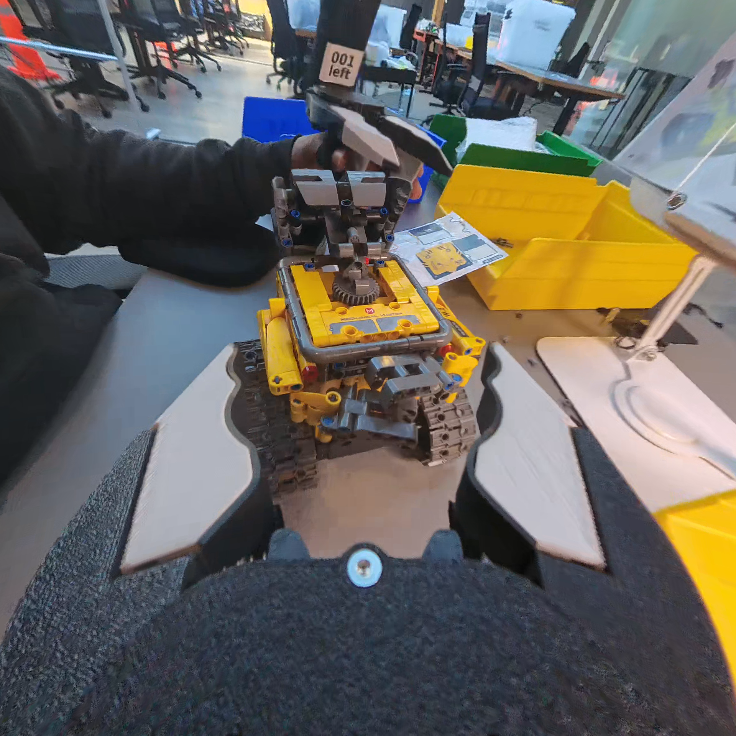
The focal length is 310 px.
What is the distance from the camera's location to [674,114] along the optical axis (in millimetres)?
260

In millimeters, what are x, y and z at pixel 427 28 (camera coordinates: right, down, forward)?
(959, -5433, 4937)

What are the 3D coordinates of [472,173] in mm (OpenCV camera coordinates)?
(151, -281, 445)

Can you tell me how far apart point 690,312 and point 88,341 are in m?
0.74

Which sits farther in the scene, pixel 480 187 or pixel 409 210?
pixel 409 210

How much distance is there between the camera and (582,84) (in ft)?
8.08

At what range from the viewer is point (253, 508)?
6.8 centimetres

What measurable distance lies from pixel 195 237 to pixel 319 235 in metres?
0.25

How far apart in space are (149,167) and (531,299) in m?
0.45

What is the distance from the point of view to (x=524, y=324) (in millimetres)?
381

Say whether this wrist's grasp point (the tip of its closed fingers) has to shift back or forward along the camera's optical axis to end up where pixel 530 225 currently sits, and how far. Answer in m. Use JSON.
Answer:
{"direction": "forward", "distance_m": 0.367}

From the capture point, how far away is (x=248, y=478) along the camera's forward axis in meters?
0.07

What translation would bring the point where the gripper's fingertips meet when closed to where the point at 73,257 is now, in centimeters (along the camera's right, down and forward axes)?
(-40.8, -13.9, 27.6)

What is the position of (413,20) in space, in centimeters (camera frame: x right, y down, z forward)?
(73.0, -554.3, 492.1)

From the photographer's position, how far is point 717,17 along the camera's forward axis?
123.94 inches

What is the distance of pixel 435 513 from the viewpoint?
0.22 metres

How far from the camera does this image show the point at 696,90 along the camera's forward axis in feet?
0.82

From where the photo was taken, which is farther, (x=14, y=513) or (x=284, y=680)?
(x=14, y=513)

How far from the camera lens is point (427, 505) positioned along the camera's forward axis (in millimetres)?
222

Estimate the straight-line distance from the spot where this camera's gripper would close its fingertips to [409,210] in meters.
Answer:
0.50

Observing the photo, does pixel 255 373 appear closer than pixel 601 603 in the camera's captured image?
No

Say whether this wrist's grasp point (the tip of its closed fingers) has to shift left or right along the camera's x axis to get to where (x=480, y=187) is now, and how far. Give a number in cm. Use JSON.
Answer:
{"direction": "right", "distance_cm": 16.8}

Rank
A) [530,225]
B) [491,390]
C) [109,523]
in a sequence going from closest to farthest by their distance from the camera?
[109,523], [491,390], [530,225]

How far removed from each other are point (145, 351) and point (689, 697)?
1.126 feet

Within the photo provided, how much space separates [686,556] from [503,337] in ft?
0.78

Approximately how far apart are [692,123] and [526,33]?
4.26m

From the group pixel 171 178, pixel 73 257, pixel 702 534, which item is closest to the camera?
pixel 702 534
